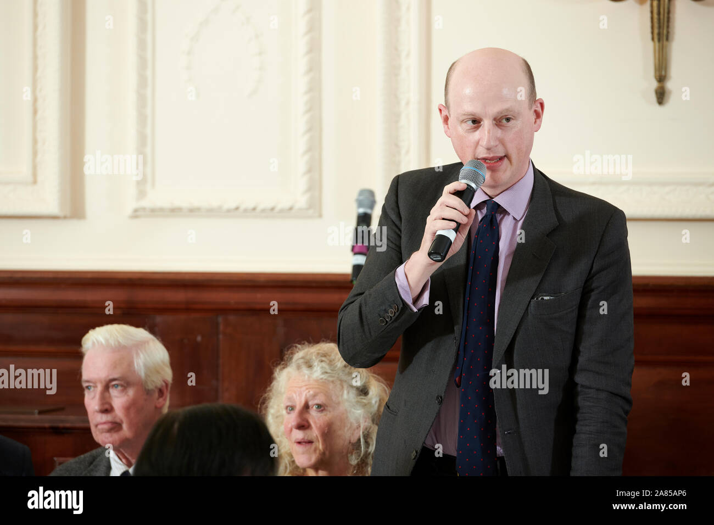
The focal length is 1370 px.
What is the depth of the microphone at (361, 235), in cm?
439.8
